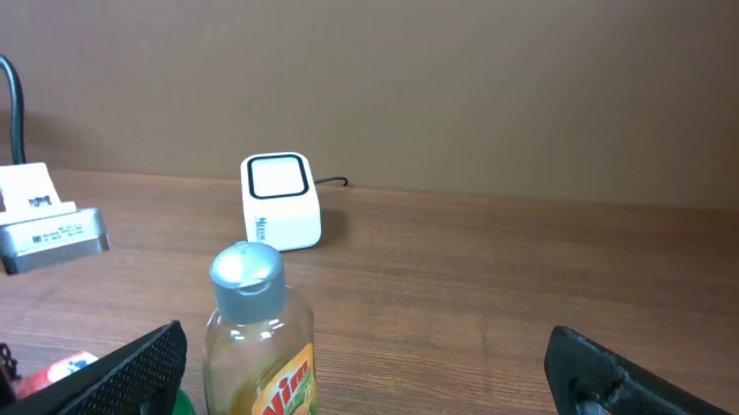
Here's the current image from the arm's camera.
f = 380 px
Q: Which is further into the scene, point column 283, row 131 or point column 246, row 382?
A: Point column 283, row 131.
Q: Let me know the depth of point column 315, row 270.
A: 42.9 cm.
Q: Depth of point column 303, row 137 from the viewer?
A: 61.1 cm.
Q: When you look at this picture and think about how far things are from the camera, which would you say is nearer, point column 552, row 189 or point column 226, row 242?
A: Point column 226, row 242.
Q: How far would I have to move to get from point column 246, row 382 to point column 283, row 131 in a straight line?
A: 49.7 cm.
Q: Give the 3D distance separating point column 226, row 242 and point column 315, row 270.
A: 13.4 cm.
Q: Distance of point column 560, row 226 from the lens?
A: 52.4 cm.
